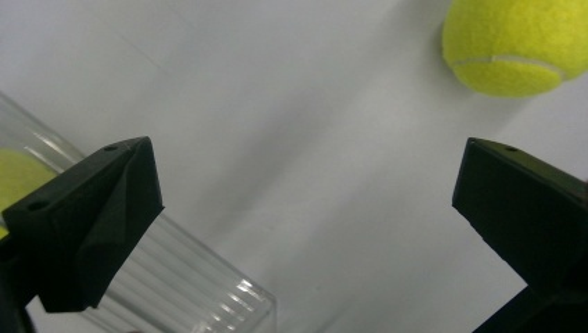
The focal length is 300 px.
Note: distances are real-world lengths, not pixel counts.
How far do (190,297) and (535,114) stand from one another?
250 mm

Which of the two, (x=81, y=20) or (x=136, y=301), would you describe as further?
(x=136, y=301)

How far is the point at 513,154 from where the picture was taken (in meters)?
0.078

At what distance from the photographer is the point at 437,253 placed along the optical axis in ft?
0.665

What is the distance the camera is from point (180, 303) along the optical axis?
0.664 feet

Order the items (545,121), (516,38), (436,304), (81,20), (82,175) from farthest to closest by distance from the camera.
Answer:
(436,304)
(545,121)
(81,20)
(516,38)
(82,175)

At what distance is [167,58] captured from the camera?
168mm

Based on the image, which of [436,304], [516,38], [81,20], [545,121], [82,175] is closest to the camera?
[82,175]

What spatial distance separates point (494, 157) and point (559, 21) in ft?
0.259

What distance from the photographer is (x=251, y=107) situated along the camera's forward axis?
0.176 metres

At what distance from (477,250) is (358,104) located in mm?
130

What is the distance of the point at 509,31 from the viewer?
0.118 metres

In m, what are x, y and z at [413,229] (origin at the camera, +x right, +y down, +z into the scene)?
(0.079, 0.041, 0.198)

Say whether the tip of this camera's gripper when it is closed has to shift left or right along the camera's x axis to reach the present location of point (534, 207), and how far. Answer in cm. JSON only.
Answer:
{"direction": "right", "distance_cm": 5.0}

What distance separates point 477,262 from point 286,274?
0.131 meters

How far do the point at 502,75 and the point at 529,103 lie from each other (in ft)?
0.246

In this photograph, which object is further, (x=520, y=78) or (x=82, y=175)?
(x=520, y=78)

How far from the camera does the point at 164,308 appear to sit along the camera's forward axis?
0.203 m

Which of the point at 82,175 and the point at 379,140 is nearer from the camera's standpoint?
the point at 82,175

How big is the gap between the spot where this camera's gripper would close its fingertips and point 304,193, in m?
0.085

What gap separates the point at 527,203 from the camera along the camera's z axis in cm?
6.9

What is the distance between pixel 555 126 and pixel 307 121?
0.155m

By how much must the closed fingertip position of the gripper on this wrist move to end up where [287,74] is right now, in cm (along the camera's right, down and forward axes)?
(-0.8, -4.8, 6.5)

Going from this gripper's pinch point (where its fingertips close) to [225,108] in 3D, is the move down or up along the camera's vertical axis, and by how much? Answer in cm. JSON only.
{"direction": "up", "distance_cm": 2.9}

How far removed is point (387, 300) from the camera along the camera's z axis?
0.686ft

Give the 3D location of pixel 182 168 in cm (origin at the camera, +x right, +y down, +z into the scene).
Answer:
(-6.8, 0.1, 18.3)

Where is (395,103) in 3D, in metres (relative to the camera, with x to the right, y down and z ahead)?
(0.061, -0.038, 0.179)
